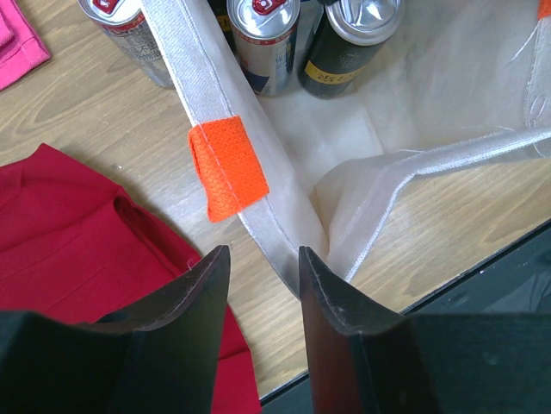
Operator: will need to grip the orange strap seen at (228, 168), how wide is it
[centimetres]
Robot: 2.6 cm
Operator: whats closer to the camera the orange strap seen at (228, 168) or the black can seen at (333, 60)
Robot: the orange strap
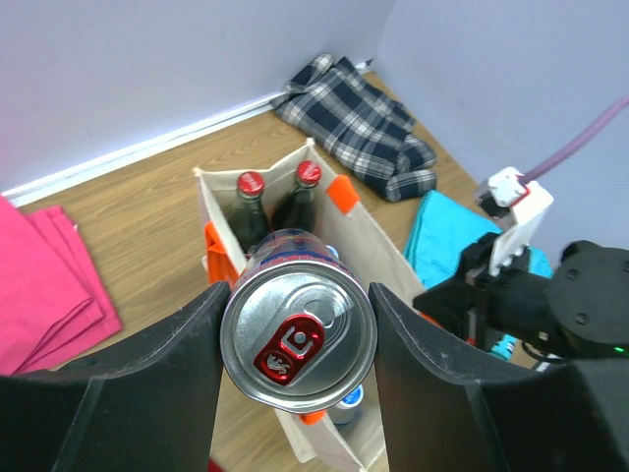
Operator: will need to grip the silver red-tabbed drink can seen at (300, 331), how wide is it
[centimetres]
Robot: 5.1 cm
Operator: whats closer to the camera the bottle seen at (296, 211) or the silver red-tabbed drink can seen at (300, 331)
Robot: the silver red-tabbed drink can
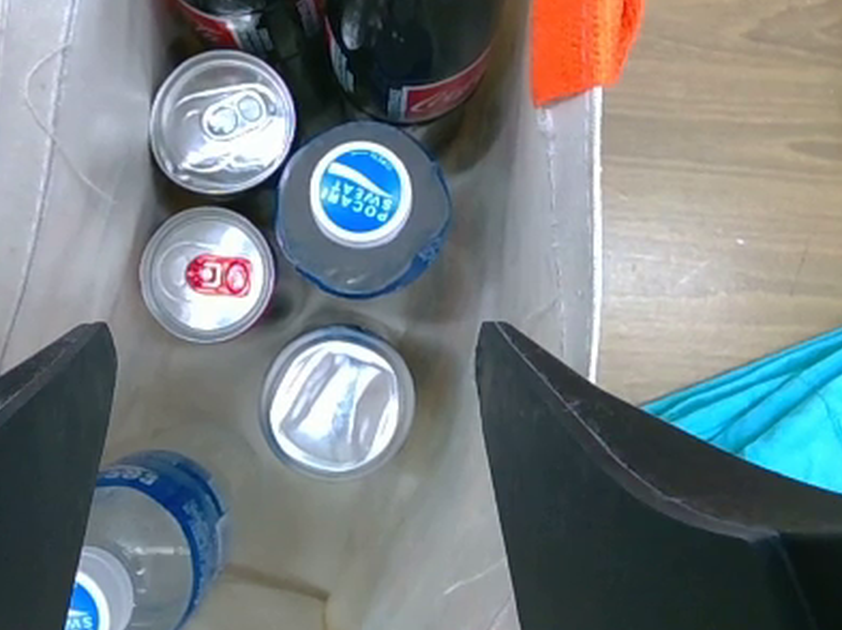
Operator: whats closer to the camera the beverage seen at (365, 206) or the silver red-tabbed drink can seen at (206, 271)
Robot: the beverage
